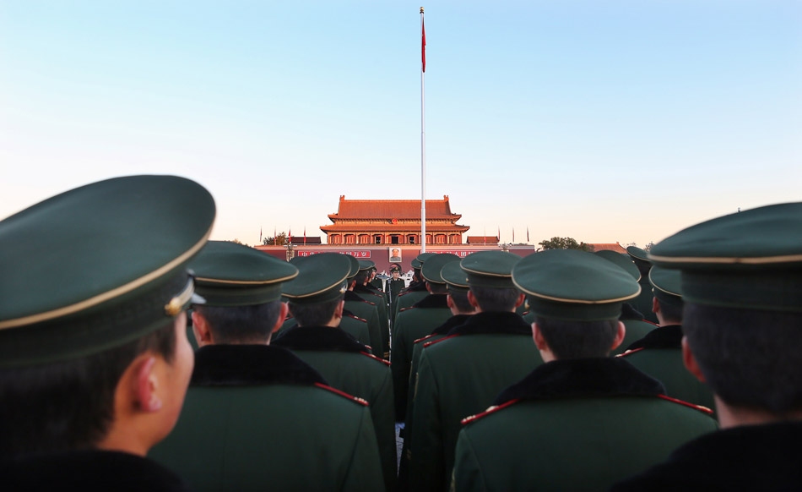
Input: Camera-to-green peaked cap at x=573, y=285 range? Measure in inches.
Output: 45.7 inches from the camera.
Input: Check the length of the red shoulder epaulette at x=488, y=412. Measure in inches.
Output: Around 5.2 inches long.
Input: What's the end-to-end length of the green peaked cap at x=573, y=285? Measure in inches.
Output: close to 11.2 inches
